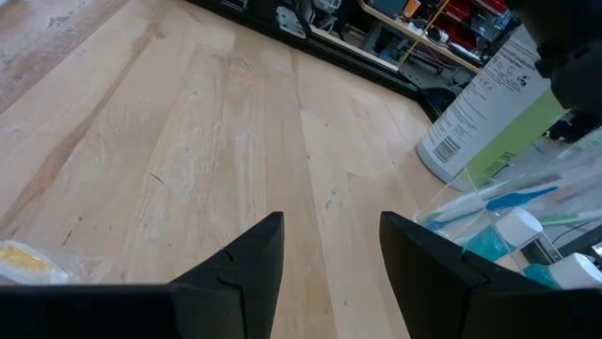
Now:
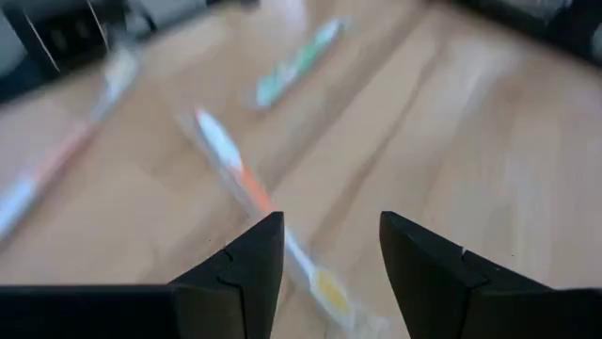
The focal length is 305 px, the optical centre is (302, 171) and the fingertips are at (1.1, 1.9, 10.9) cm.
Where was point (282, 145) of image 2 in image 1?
out of view
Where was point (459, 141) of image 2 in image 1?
[181, 101]
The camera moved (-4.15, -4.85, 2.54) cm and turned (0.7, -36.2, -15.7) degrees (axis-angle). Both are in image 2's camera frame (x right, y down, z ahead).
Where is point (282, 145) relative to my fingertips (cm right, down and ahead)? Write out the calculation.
Match in image 1: out of view, so can't triangulate
Depth ≈ 23.9 cm
Right of the camera = (x - centre x) * depth / focal length = (282 - 302) * 23.9 / 305 = -1.6 cm
Down from the camera = (y - centre y) * depth / focal length = (145 - 171) * 23.9 / 305 = -2.0 cm
Offset = (right, down, depth) - fingertips = (-1.6, -2.0, 23.9) - (1.1, 1.9, 10.9) = (-2.7, -3.9, 13.0) cm
If I closed now, would that point be between the fingertips? no
